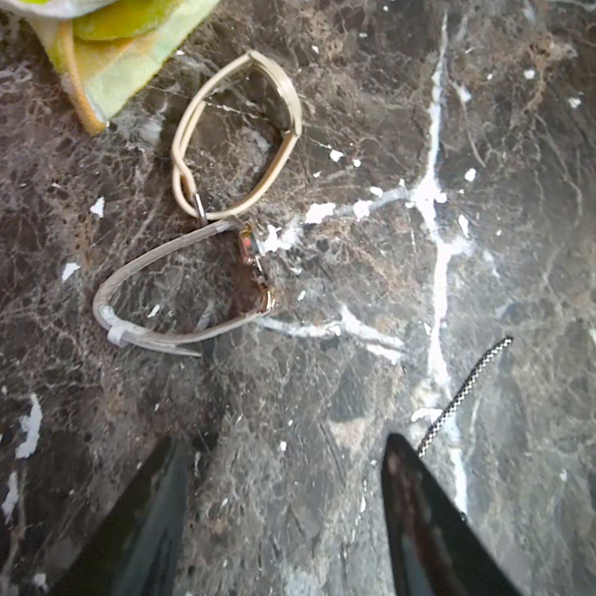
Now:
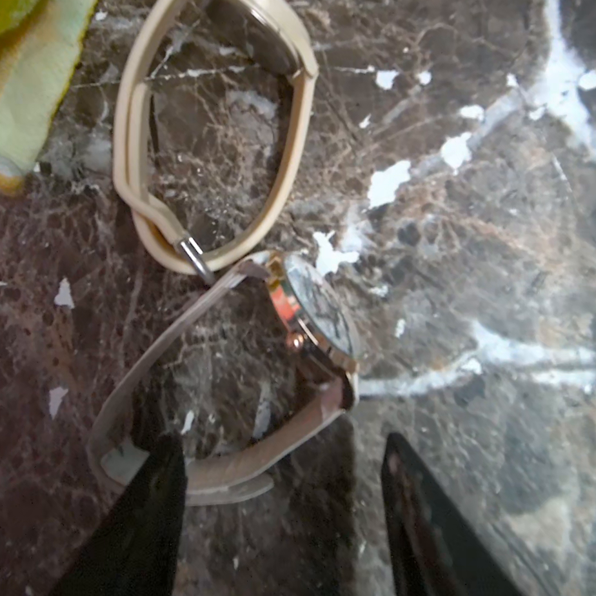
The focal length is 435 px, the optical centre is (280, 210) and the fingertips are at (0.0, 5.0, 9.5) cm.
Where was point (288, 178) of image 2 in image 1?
[263, 188]
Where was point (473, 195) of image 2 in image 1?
[363, 236]
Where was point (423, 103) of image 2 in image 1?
[352, 176]
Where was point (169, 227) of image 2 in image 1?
[193, 185]
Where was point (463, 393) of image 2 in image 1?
[326, 343]
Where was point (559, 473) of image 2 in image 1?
[365, 404]
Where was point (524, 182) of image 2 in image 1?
[392, 239]
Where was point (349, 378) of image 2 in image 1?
[262, 315]
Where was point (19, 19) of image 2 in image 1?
[136, 34]
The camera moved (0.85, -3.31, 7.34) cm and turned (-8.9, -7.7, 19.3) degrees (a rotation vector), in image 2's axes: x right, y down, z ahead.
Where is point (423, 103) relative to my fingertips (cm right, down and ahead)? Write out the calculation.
Match in image 1: (352, 176)
Lens distortion: small
With the camera's turn undone = (352, 176) rotated by (8.9, 7.7, -19.3) degrees = (388, 72)
Disparity in x = 388 - 423 = -35 px
Pixels from centre = 388 - 280 = 108 px
Depth = (focal length × move right - pixels from centre × move ahead) / disparity = (435 × 0.85 - 108 × 7.34) / (-35) = (369.75 - 792.72) / (-35) = -422.97 / (-35) = 12.1 cm
Right of the camera ≈ 4.0 cm
Down from the camera ≈ -2.8 cm
From the fingertips = (right, down, depth) - fingertips = (4.0, -2.8, 12.1) - (0.0, 5.0, 9.5) = (4.0, -7.8, 2.6) cm
Would closing now pinch that exact spot? no
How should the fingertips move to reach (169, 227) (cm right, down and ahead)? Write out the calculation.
Match in image 1: (193, 185)
Lens distortion: small
With the camera's turn undone = (193, 185) rotated by (8.9, 7.7, -19.3) degrees = (236, 139)
Disparity in y = 139 - 227 = -88 px
Pixels from centre = 139 - 210 = -71 px
Depth = (focal length × move down - pixels from centre × move ahead) / disparity = (435 × (-3.31) - (-71) × 7.34) / (-88) = (-1439.85 - (-521.14)) / (-88) = -918.71 / (-88) = 10.4 cm
Right of the camera = (x - centre x) × depth / focal length = (169 - 280) × 10.4 / 435 = -2.7 cm
Down from the camera = (y - centre y) × depth / focal length = (227 - 210) × 10.4 / 435 = 0.4 cm
From the fingertips = (right, down, depth) - fingertips = (-2.7, 0.4, 10.4) - (0.0, 5.0, 9.5) = (-2.7, -4.6, 0.9) cm
Would closing now pinch that exact spot? no
